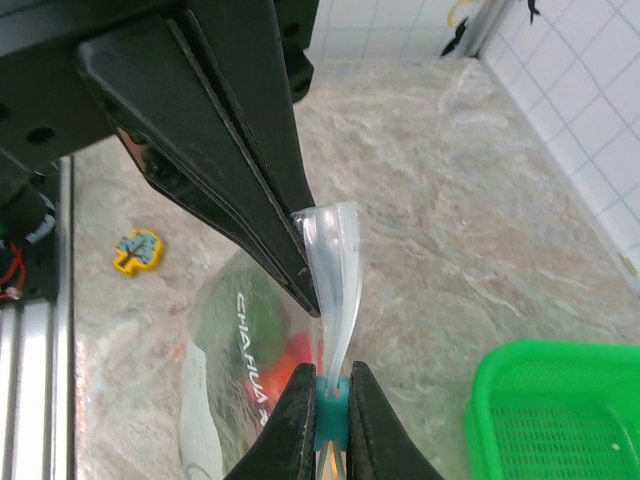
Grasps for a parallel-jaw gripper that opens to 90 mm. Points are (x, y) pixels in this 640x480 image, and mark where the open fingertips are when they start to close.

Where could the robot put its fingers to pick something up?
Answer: [[105, 271], [172, 243]]

